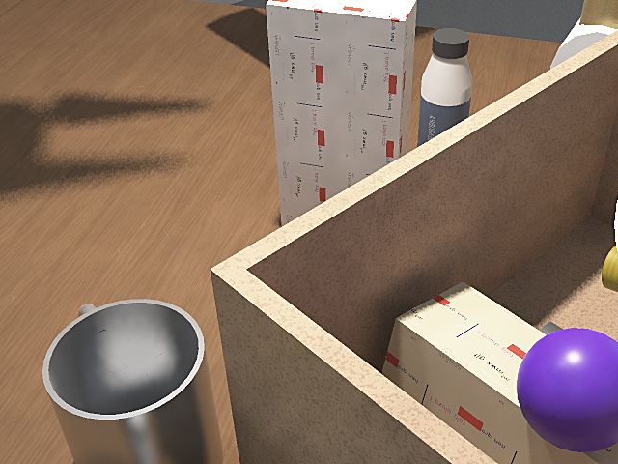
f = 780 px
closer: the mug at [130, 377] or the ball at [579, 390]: The ball
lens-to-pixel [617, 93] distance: 57.4 cm
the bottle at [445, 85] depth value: 64.3 cm
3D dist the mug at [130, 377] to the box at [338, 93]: 24.1 cm
